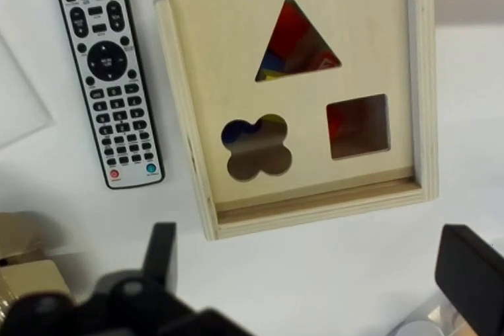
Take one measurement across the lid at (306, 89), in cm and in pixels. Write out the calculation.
Physical span ≈ 14.0 cm
Endpoints: (177, 113), (434, 66)
Apparent span = √((434 - 177)² + (113 - 66)²) = 261 px
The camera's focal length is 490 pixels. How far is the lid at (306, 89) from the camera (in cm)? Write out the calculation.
Depth = focal length × physical span / apparent span = 490 × 14.0 / 261 = 26.3 cm
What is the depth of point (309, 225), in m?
0.450
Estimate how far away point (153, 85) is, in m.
0.396
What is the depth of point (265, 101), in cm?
27.3
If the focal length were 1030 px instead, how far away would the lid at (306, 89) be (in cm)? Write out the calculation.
Depth = focal length × physical span / apparent span = 1030 × 14.0 / 261 = 55.2 cm
